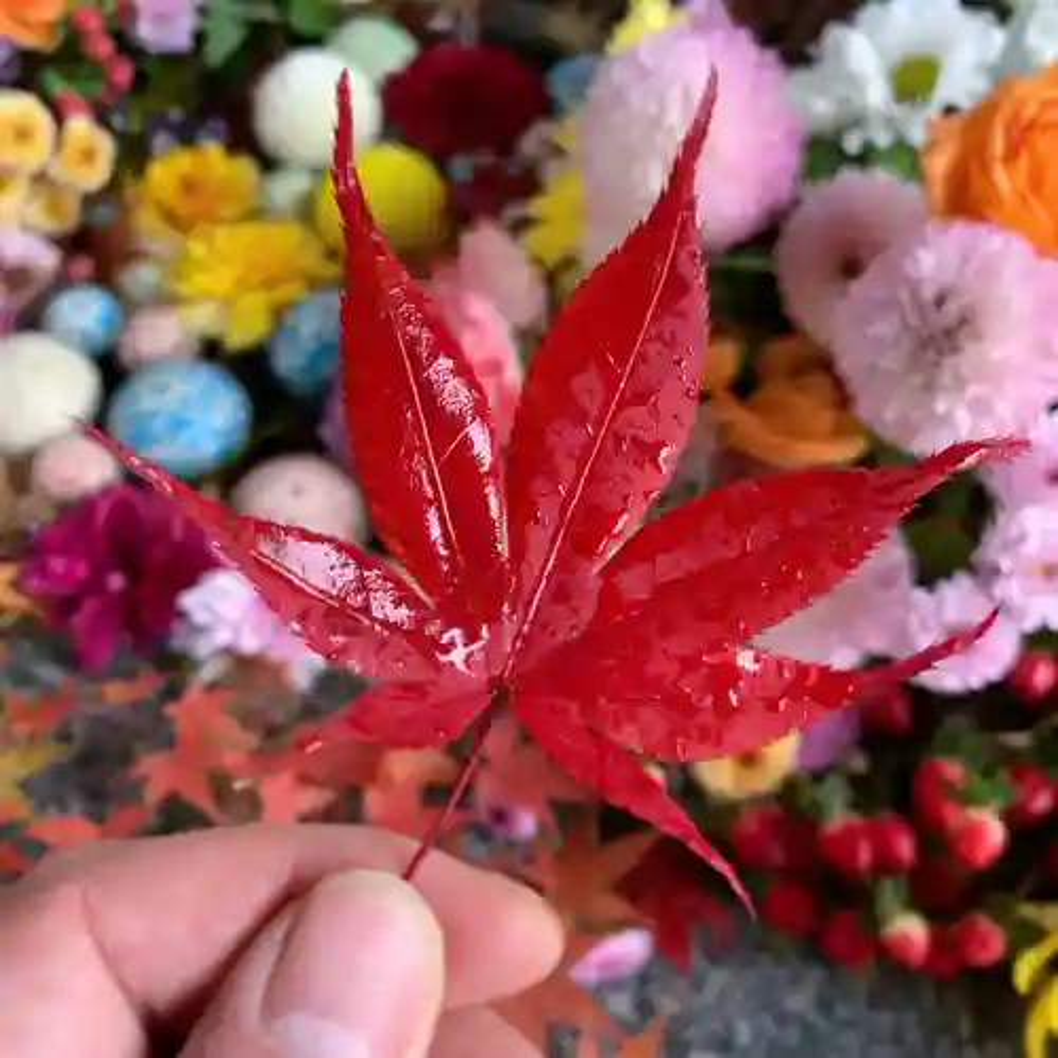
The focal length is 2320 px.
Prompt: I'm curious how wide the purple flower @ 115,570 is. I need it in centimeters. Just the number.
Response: 4.3

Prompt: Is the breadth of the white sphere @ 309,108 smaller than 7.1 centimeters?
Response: yes

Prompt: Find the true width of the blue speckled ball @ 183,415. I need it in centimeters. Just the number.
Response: 3.7

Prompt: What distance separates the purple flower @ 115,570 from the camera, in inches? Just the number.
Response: 23.6

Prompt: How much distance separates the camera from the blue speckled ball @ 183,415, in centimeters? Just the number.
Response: 60.3

